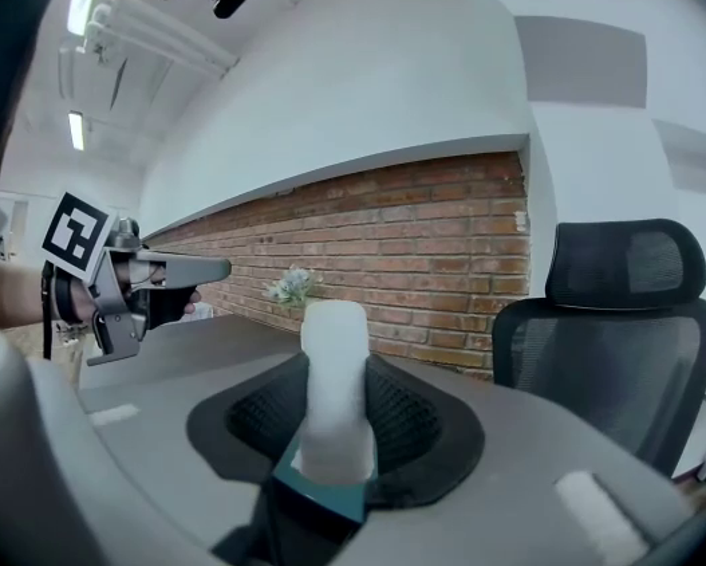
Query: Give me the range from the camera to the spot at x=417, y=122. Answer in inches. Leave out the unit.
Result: 18.1
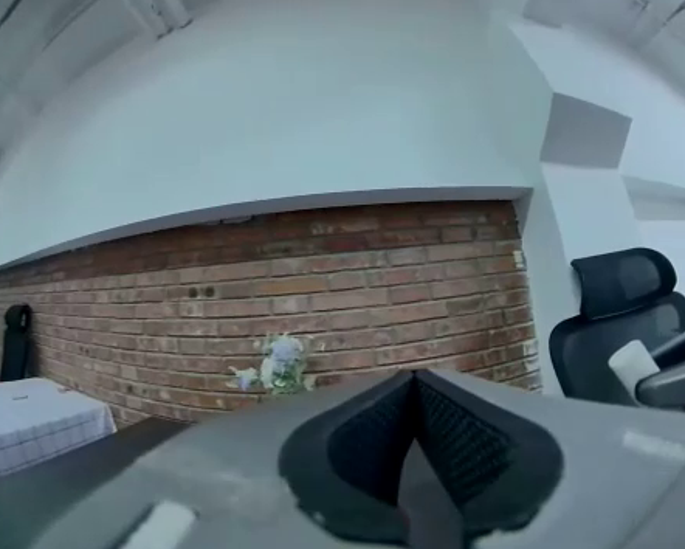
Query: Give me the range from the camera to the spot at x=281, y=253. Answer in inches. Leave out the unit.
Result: 29.0
